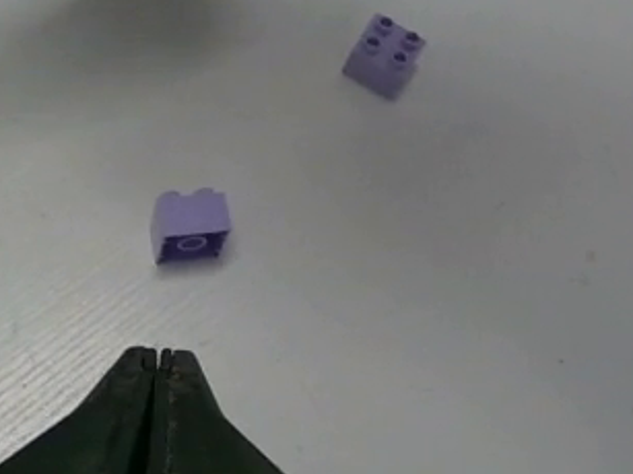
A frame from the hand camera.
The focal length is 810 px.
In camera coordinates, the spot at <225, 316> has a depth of 14.7 inches.
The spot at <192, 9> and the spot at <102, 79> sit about 2.7 inches from each other.
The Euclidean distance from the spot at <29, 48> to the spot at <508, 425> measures 11.8 inches.
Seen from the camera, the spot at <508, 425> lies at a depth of 15.3 inches.
